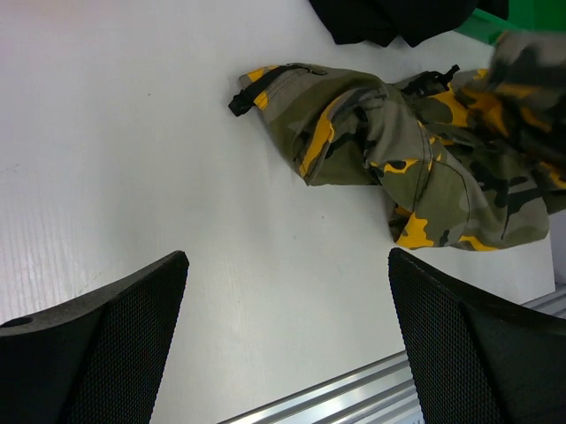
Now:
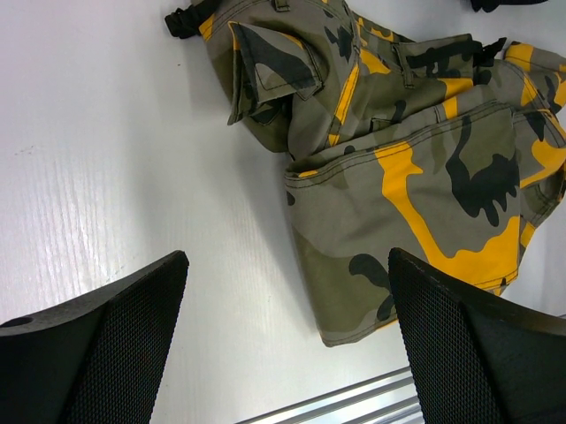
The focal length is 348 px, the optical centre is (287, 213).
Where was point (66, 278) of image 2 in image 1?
[47, 285]
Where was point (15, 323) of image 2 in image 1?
on the gripper
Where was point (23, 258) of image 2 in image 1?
[6, 267]
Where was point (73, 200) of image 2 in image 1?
[55, 213]
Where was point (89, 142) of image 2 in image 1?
[70, 161]
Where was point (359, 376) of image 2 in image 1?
[329, 374]
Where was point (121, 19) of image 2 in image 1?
[99, 59]
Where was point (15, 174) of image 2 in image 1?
[1, 190]
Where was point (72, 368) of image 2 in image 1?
on the gripper
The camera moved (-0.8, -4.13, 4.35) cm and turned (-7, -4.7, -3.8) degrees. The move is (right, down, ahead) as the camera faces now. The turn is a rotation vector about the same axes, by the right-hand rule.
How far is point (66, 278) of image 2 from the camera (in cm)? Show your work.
In image 1: (47, 285)
Lens distortion: small
With the camera's turn undone = (47, 285) rotated by (7, 4.7, 3.8) degrees = (87, 225)
Disparity in y = 225 - 278 = -53 px
Pixels from centre = 225 - 213 = 12 px
Depth = (focal length × move down - pixels from centre × move ahead) / disparity = (348 × (-4.13) - 12 × 4.35) / (-53) = (-1437.24 - 52.2) / (-53) = -1489.44 / (-53) = 28.1 cm
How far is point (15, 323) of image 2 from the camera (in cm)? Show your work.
In image 1: it moves with the camera, so can't triangulate
Depth ≈ 7.5 cm
